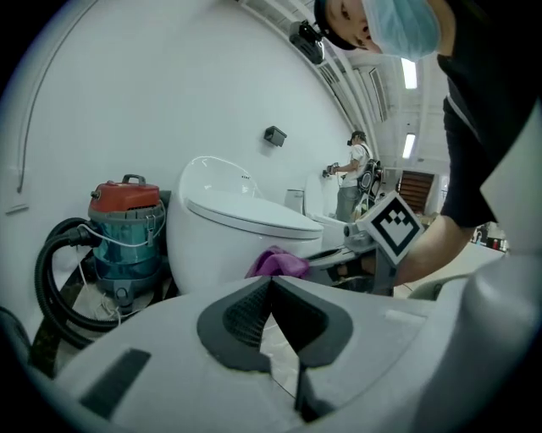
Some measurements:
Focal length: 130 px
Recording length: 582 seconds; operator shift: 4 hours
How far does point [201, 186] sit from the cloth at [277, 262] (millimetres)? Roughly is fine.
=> 470 millimetres.
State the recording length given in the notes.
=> The recording length is 582 seconds.
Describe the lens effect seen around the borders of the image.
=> The view has a wide fisheye distortion with dark, rounded corners.
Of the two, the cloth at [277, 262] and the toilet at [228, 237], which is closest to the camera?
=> The cloth.
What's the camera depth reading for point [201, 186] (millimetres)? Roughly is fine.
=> 475 millimetres.
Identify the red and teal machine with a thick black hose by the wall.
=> It is a vacuum cleaner.
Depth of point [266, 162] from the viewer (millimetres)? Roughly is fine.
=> 1114 millimetres.
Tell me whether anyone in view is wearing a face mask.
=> Yes, someone is.
